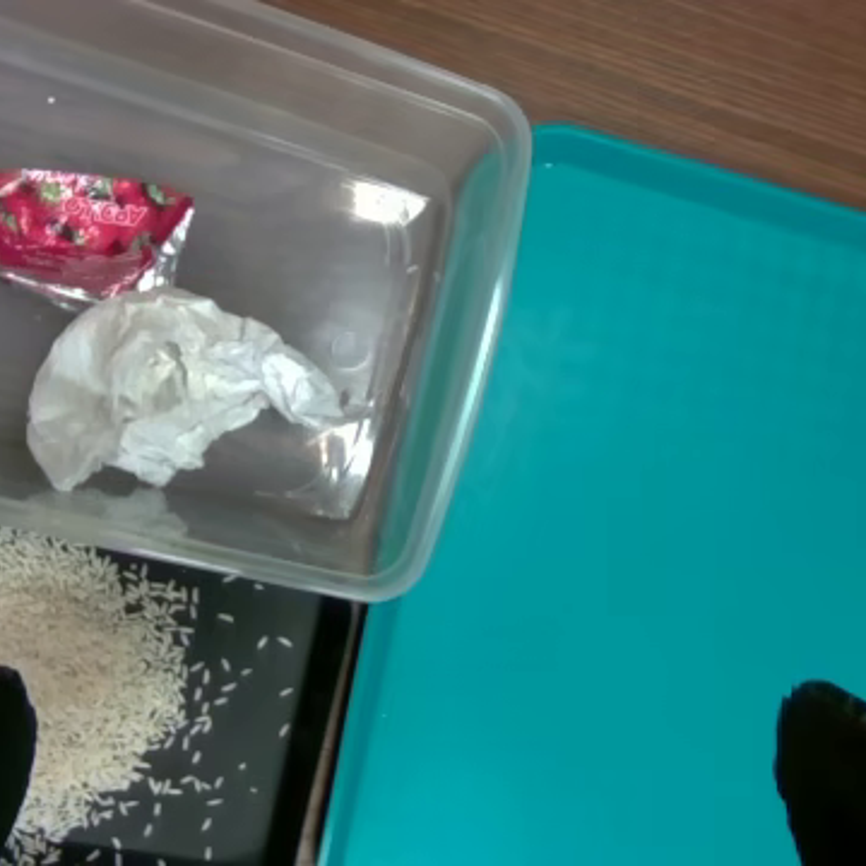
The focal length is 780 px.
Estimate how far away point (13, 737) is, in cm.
9.2
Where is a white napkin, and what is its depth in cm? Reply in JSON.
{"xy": [162, 374], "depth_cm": 32.3}
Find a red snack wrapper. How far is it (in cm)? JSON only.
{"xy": [78, 236], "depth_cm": 32.8}
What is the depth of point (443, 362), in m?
0.315
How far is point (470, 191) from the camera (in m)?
0.333
